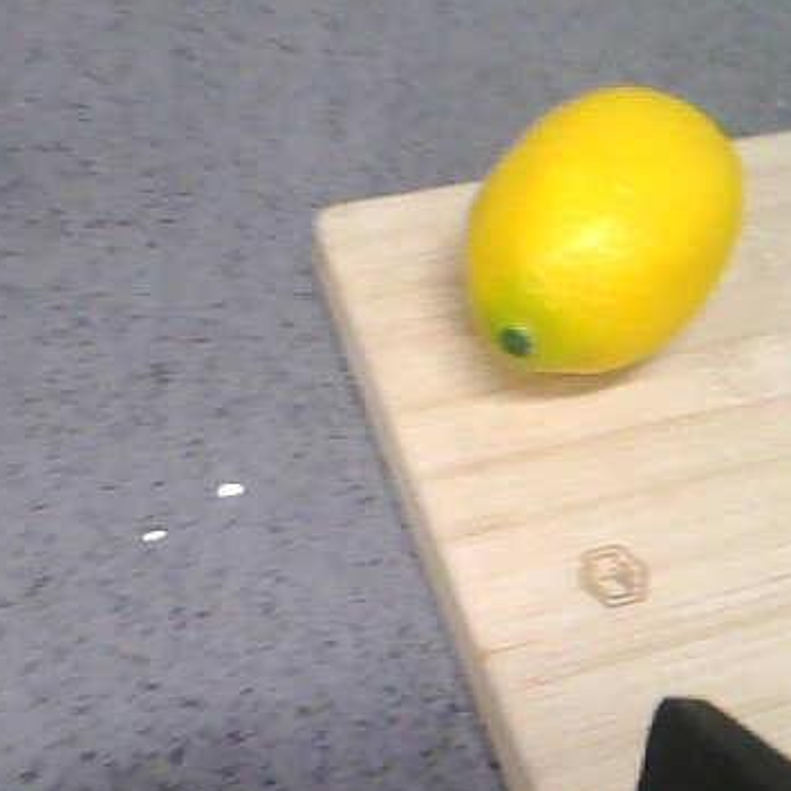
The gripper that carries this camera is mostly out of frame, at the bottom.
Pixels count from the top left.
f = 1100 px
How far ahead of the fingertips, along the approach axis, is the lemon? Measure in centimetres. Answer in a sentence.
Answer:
Along the gripper's pointing direction, the lemon lies ahead of the fingertips by 16.5 centimetres.
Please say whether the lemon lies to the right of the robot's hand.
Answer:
Yes.
